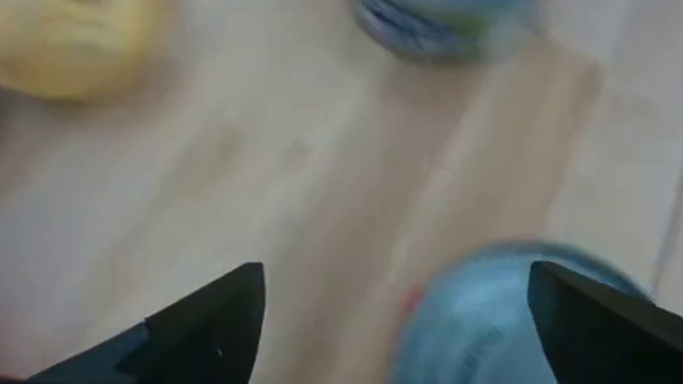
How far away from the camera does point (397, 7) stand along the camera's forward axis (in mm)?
177

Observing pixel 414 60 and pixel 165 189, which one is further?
pixel 414 60

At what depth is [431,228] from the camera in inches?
6.69

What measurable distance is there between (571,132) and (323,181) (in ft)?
0.342

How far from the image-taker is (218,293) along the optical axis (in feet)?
0.282

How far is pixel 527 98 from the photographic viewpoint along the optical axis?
0.192 m

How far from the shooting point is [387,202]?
0.174 metres

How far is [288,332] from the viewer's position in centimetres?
15.5

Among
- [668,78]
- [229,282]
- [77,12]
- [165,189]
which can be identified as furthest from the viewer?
[668,78]

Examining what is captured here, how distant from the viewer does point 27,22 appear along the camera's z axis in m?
0.142

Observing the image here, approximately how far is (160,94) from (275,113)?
0.047 metres

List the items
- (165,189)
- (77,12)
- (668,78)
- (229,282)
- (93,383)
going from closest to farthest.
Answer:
1. (93,383)
2. (229,282)
3. (77,12)
4. (165,189)
5. (668,78)

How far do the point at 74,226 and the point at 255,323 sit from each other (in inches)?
4.21

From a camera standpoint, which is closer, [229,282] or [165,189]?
[229,282]

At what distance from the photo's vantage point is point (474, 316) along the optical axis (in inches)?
6.13

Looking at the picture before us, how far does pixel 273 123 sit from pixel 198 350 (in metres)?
0.126

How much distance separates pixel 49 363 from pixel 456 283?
13.8cm

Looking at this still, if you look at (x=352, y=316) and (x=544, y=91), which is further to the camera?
(x=544, y=91)

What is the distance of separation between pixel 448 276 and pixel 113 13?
0.144m

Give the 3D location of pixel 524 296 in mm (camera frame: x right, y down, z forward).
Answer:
(64, 37, 158)

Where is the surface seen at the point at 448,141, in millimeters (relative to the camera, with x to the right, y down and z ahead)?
(43, -20, 184)

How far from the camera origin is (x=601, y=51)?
0.202 metres

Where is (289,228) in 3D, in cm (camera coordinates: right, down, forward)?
(-1.9, 1.3, 16.9)
